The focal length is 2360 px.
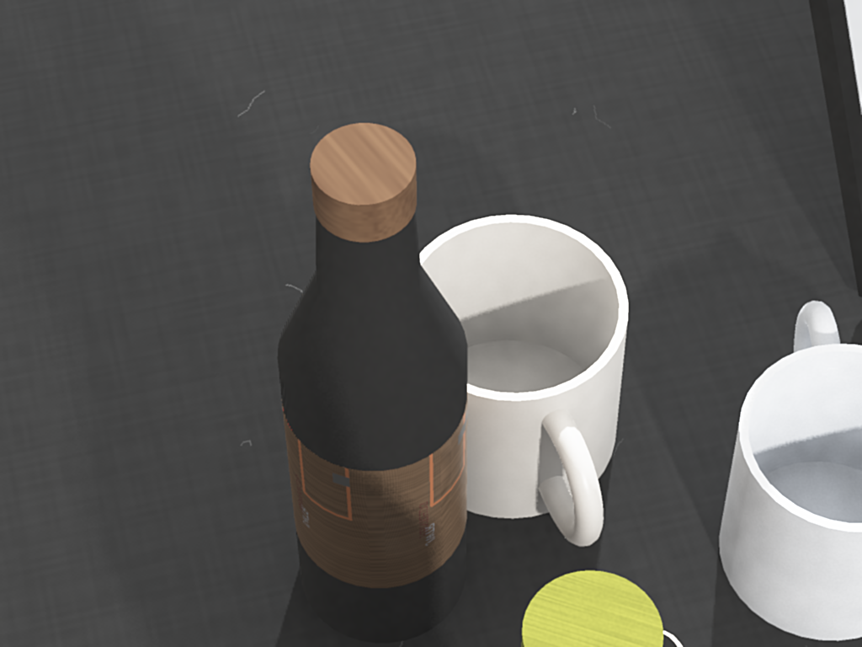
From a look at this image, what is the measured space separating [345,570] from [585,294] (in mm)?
143

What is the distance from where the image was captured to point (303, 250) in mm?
940

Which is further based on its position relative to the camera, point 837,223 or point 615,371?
point 837,223

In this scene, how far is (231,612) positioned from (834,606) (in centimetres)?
21.3

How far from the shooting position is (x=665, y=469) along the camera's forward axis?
87.9cm

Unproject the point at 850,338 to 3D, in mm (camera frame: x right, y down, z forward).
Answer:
(162, 6, 913)

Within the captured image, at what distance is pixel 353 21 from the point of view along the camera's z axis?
1011mm

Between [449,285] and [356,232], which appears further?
[449,285]

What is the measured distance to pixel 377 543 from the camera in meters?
0.78

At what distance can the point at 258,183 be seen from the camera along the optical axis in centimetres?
96.0

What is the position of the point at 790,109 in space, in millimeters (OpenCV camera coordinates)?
(150, -89, 980)

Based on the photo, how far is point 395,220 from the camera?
0.67m

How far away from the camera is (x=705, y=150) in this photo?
0.97 m

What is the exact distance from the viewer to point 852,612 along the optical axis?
0.82 metres

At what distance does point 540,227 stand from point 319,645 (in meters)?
0.17

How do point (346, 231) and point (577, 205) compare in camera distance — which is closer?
point (346, 231)

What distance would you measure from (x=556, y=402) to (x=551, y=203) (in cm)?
16.3
